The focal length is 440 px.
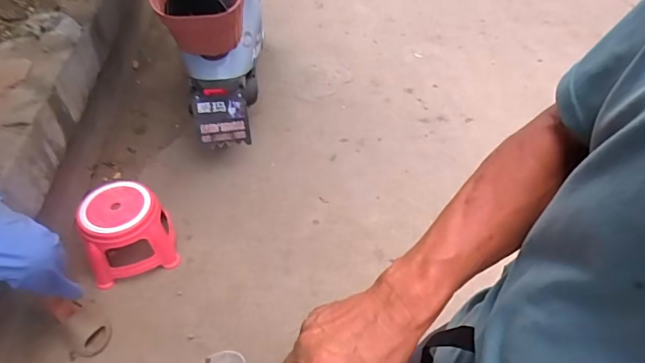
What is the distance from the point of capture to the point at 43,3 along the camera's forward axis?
6.890ft

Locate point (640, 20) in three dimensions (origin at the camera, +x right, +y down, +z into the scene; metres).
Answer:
(0.230, -0.117, 0.316)

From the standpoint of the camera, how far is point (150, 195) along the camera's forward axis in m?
1.59

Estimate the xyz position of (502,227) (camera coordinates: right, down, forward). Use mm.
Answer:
(161, 41, 390)

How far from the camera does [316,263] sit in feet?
5.43

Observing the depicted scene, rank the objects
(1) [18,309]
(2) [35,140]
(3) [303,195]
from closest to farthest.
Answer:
1. (1) [18,309]
2. (2) [35,140]
3. (3) [303,195]

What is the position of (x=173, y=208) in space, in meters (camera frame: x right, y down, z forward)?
(-0.615, 0.112, 1.796)

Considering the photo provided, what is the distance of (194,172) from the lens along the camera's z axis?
6.540ft

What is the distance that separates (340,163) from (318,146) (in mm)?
141

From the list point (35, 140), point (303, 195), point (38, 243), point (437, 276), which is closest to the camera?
point (437, 276)

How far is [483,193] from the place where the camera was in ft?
1.31

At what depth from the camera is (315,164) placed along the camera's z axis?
202.4 cm

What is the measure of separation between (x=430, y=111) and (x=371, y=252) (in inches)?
39.30

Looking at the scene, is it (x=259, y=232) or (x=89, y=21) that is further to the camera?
(x=89, y=21)

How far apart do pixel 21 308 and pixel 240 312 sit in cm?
66.6

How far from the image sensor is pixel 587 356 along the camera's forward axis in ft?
0.92

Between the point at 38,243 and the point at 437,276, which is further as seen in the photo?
the point at 38,243

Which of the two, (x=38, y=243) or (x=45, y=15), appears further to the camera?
(x=45, y=15)

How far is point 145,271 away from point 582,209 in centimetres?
158.2

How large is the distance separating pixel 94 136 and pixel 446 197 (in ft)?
5.28

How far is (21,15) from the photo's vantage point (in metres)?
1.97

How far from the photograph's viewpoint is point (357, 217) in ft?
6.00

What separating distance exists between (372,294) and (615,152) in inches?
8.50
